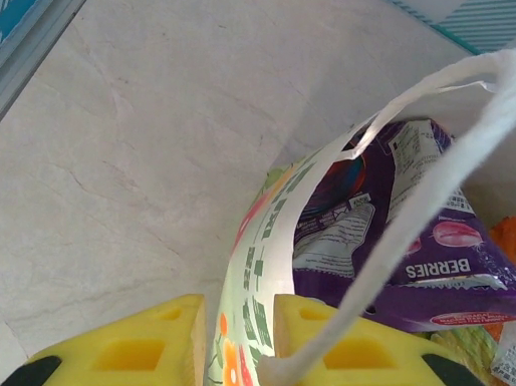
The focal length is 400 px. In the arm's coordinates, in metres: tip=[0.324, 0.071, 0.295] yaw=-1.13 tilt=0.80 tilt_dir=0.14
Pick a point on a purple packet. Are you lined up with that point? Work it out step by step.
Purple packet: pixel (438, 243)
Going straight down, the gripper lands at: (147, 297)
Gap right in the picture ~ 0.098 m
Gap up in the picture ~ 0.023 m
Picture right, in the arm's axes = (cos(yaw), sin(yaw)) = (cos(-1.13), sin(-1.13)) = (0.427, -0.904)
Picture up, in the arm's axes = (-sin(yaw), cos(yaw)) = (0.904, 0.427)
Move = gap right * picture right + gap up * picture up = 0.098 * (0.427, -0.904) + 0.023 * (0.904, 0.427) = (0.063, -0.079) m
Goal = tip + move = (0.324, 0.071) + (0.063, -0.079) = (0.387, -0.008) m
Distance to move = sqrt(0.063**2 + (-0.079)**2) = 0.101 m
Lined up (within 0.02 m)? 0.101 >= 0.02, so no
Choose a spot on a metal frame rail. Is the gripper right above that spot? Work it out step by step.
Metal frame rail: pixel (12, 85)
Going straight down, the gripper lands at: (147, 297)
Gap right in the picture ~ -0.135 m
Gap up in the picture ~ 0.192 m
Picture right, in the arm's axes = (cos(yaw), sin(yaw)) = (cos(-1.13), sin(-1.13)) = (0.427, -0.904)
Picture up, in the arm's axes = (-sin(yaw), cos(yaw)) = (0.904, 0.427)
Move = gap right * picture right + gap up * picture up = -0.135 * (0.427, -0.904) + 0.192 * (0.904, 0.427) = (0.116, 0.204) m
Goal = tip + move = (0.324, 0.071) + (0.116, 0.204) = (0.440, 0.275) m
Distance to move = sqrt(0.116**2 + 0.204**2) = 0.235 m
Lined up (within 0.02 m)? 0.235 >= 0.02, so no
